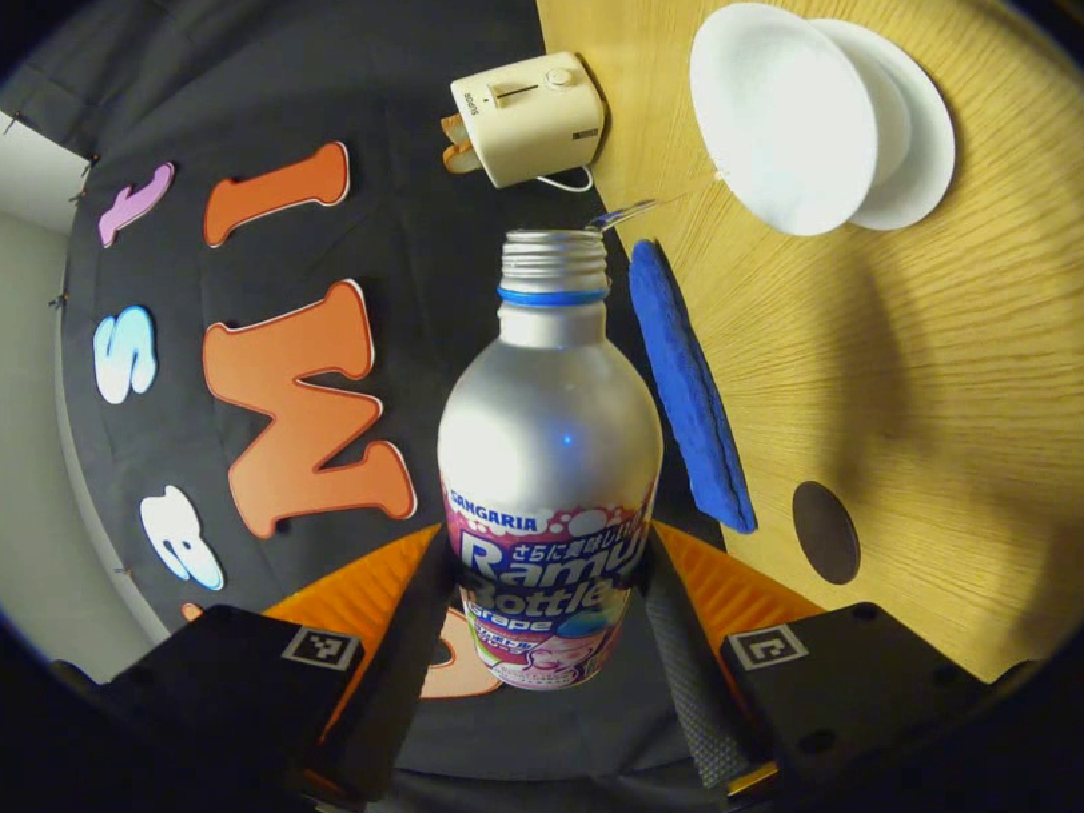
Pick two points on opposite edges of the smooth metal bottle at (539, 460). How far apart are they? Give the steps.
True size ≈ 5.4 cm
Edges: (439, 460), (660, 460)
Size in pixels = 660 − 439 = 221 px
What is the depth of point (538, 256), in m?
0.094
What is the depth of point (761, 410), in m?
0.305
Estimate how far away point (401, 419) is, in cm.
48.6
